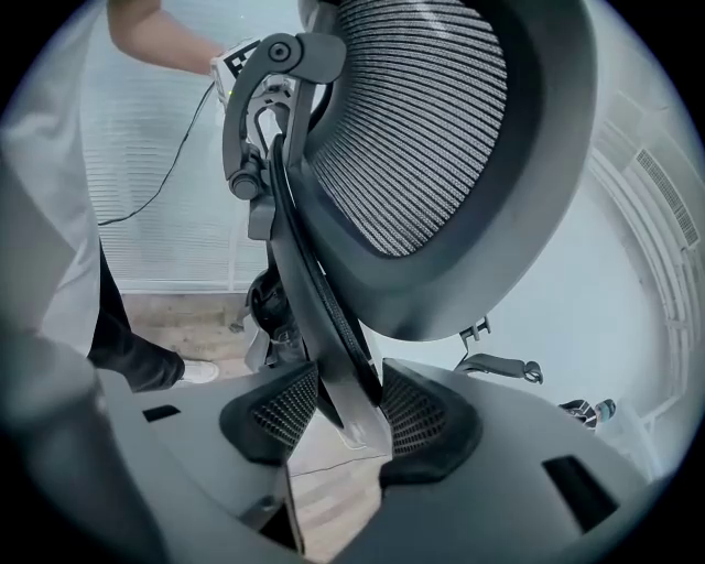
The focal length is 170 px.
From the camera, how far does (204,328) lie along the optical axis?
84.3 centimetres

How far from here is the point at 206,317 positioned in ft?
2.899

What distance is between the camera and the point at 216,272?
87.8cm

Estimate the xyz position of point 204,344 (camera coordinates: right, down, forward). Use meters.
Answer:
(-0.940, 0.406, 0.799)

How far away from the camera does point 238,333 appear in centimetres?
97.2

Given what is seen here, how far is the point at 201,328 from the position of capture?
0.829 metres

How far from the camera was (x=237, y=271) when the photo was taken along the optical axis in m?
0.951

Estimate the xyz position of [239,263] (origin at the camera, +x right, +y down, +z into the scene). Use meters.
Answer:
(-0.716, -0.100, 0.923)

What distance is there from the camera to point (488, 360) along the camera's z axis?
1.250 meters

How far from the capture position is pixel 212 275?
2.884ft

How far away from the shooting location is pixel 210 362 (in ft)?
2.490
